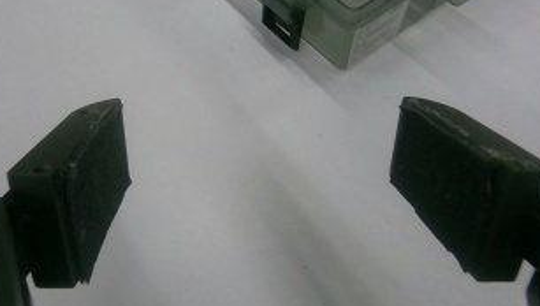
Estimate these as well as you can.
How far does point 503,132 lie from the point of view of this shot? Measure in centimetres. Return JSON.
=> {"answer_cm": 17.2}
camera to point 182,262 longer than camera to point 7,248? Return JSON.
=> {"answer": true}
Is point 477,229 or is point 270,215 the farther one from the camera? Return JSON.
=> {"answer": "point 270,215"}
